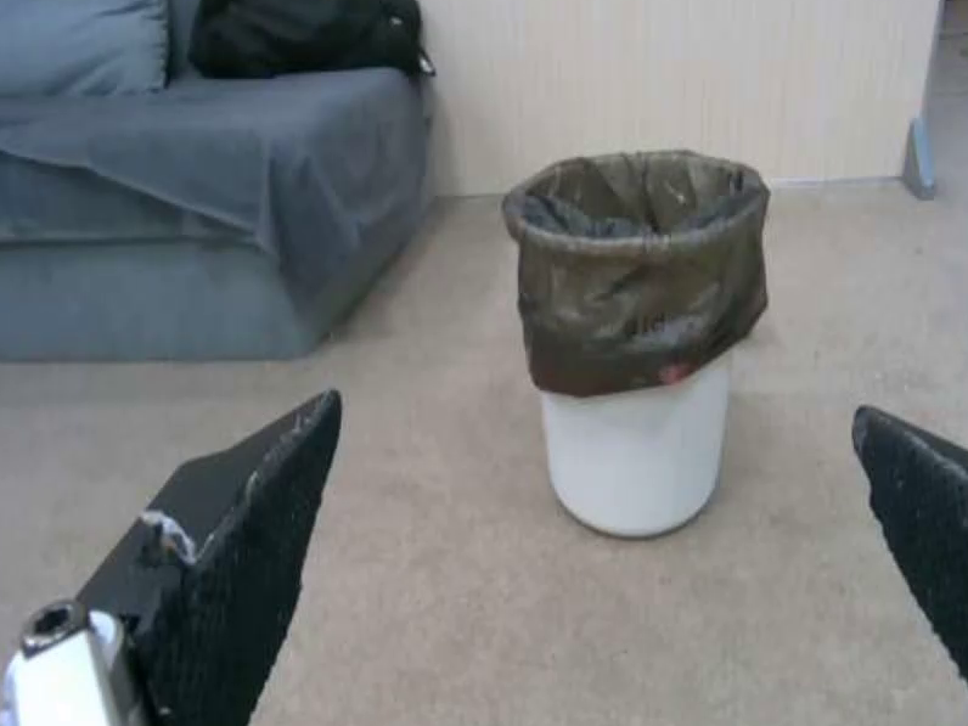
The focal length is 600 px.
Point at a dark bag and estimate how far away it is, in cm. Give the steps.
Position in the image: (255, 28)
Opposite edges: (193, 29), (421, 29)
Apparent span = 421 - 193 = 228 px
Physical span ≈ 52.8 cm
Depth = focal length * physical span / apparent span = 600 * 52.8 / 228 = 138.9 cm
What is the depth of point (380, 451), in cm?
78.6
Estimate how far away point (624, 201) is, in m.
0.690
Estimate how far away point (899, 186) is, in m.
1.349
